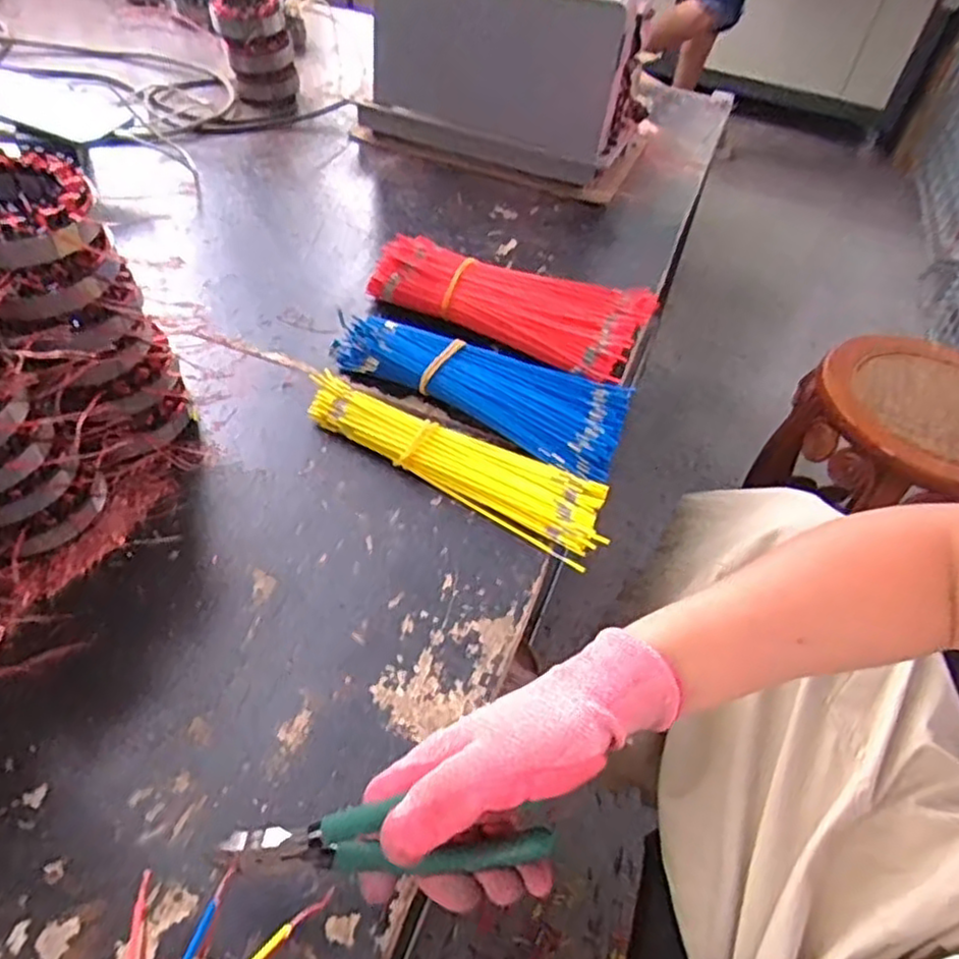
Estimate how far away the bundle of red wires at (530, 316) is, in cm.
66.9
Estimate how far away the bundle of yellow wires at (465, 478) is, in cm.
54.5
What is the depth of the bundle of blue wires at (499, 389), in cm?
59.6
